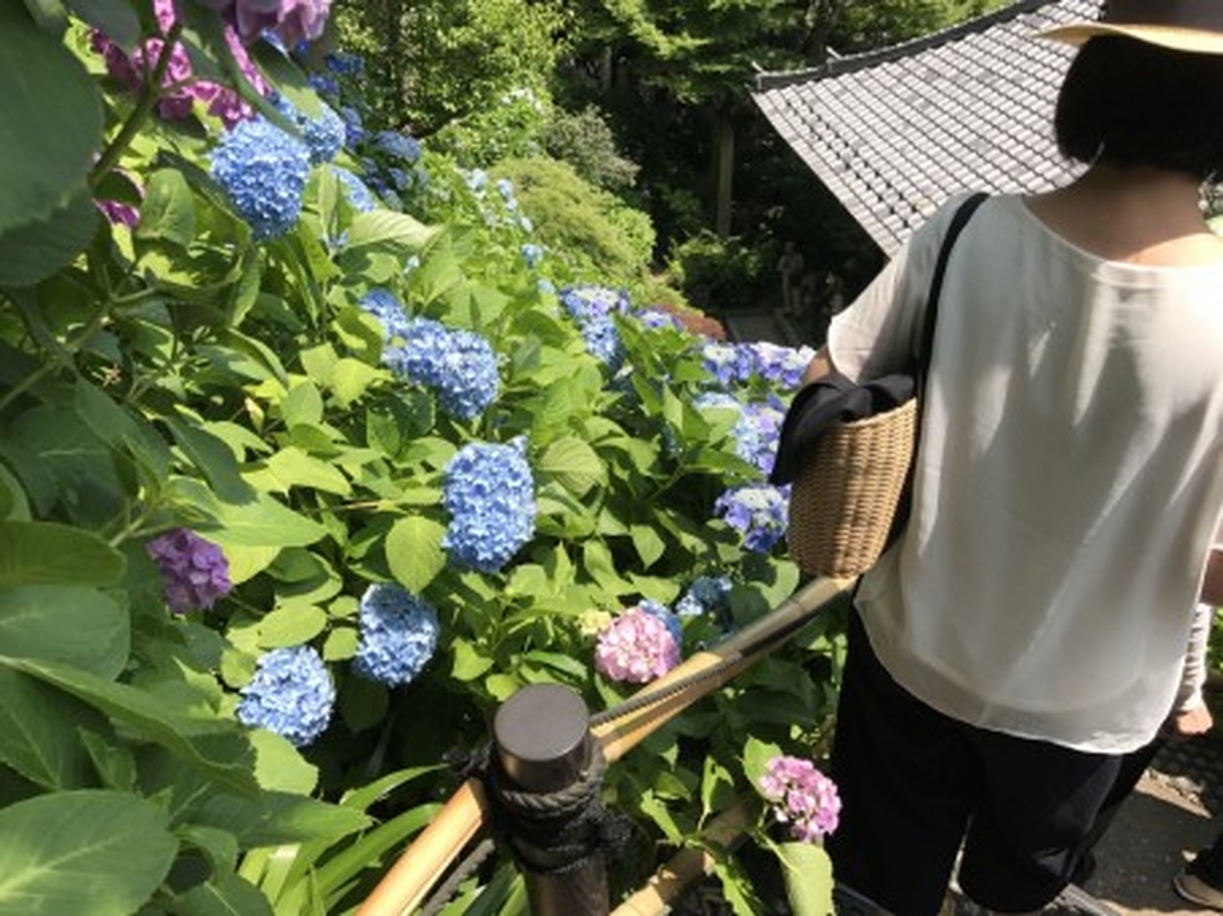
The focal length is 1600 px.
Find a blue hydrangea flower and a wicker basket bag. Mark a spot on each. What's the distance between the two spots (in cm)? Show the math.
Blue hydrangea flower: at (487, 504), depth ≈ 203.9 cm
Wicker basket bag: at (857, 452), depth ≈ 192.8 cm
Offset in the image plane ≈ 46.0 cm
Depth offset = 203.9 − 192.8 = 11.1 cm
Straight-line distance = √(offset in the image plane² + depth offset²) = √(46.0² + 11.1²) = 47.3 cm
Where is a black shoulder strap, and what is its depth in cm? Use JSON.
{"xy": [938, 284], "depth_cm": 187.9}
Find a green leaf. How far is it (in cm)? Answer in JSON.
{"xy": [248, 520], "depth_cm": 161.9}
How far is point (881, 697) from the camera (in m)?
2.219
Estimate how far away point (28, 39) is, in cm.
96.2
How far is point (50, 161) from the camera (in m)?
0.942
